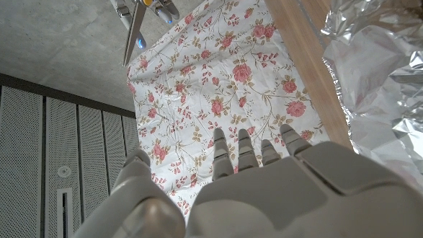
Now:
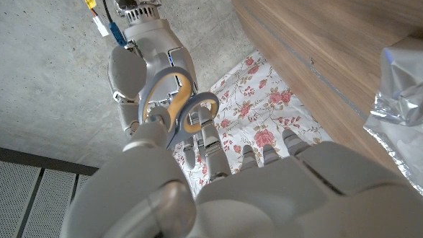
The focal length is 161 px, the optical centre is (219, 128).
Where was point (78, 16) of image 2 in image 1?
out of view
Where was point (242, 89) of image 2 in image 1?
[226, 17]
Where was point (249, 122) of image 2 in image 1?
[230, 55]
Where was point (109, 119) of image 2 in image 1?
[72, 34]
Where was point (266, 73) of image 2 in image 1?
[254, 1]
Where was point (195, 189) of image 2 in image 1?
[173, 116]
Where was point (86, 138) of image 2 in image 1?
[47, 56]
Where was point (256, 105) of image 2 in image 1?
[238, 37]
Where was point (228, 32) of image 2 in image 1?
out of view
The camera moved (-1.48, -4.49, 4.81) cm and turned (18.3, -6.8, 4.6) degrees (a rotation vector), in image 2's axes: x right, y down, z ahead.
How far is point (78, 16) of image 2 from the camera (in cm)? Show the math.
Same point in image 1: out of view, so can't triangulate
Depth by eye ≈ 67.2 cm
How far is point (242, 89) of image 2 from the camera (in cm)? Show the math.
Same point in image 1: (226, 17)
Lens distortion: small, but non-square pixels can throw off triangulation
Depth by eye ≈ 87.1 cm
